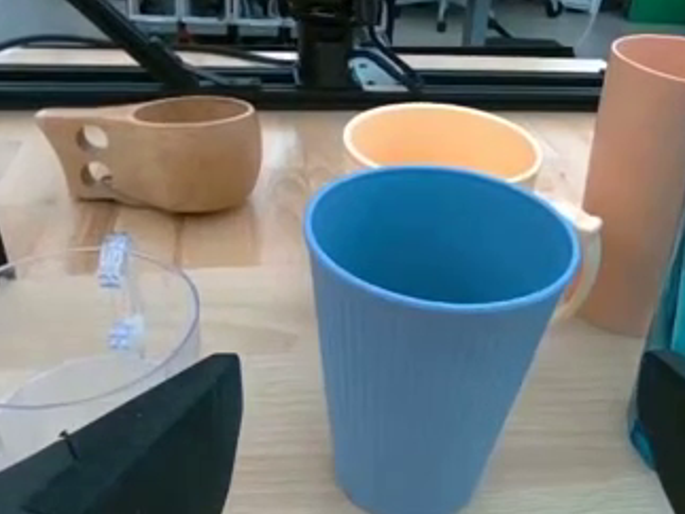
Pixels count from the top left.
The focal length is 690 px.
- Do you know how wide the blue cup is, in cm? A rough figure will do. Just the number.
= 7
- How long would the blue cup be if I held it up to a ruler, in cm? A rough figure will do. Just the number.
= 12
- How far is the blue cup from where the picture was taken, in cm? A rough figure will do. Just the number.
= 18
